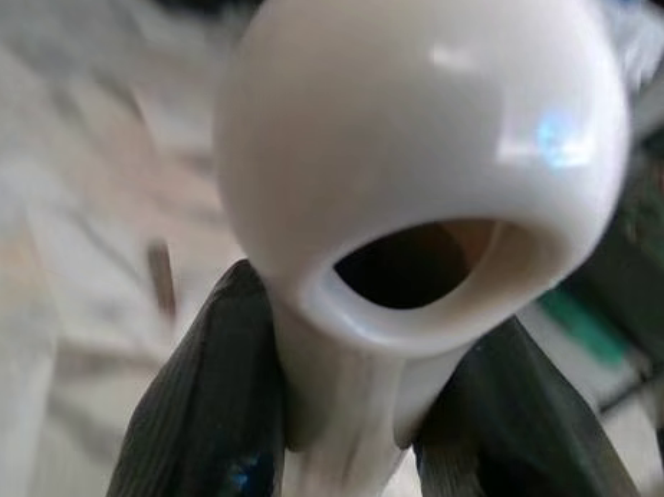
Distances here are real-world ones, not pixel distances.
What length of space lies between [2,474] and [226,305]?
922 mm

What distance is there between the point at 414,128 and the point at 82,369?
1004mm

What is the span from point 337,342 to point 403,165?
0.020 metres

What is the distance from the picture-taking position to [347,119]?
0.198 ft

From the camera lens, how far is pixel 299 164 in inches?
2.50

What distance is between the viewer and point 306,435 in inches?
3.00

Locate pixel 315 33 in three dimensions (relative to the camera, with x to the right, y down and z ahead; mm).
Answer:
(-2, -23, 61)

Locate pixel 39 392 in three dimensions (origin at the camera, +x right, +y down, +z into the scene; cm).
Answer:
(-45.9, 22.7, 89.0)

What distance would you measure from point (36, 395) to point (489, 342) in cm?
97.2

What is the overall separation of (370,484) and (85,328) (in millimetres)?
1011

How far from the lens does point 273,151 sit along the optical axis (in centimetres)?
6.5

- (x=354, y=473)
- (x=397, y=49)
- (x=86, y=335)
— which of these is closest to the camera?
(x=397, y=49)

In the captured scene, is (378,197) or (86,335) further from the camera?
(86,335)

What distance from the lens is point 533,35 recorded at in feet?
0.201

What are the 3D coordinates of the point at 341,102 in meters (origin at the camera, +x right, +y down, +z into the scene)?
(0.001, -0.015, 0.060)

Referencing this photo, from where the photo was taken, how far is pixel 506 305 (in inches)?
2.49

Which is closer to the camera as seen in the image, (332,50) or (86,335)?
(332,50)

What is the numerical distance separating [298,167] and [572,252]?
3.2cm

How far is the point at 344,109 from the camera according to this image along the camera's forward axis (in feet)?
0.198

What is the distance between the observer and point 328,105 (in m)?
0.061

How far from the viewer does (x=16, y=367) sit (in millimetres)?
897

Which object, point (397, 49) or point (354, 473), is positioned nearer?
point (397, 49)

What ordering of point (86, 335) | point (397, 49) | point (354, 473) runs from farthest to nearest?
point (86, 335) → point (354, 473) → point (397, 49)
